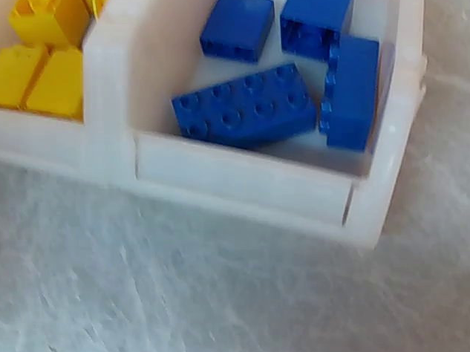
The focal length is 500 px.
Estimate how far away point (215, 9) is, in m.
0.263
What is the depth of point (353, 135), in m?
0.227
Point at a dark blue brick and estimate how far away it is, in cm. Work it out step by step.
Location: (240, 20)
Endpoints: (207, 21), (269, 31)
Size in pixels = sqrt((269 - 207)^2 + (31 - 21)^2) = 63 px
True size: about 3.4 cm
Distance from the camera = focal length * true size / size in pixels = 500 * 3.4 / 63 = 27.0 cm
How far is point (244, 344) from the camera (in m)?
0.218
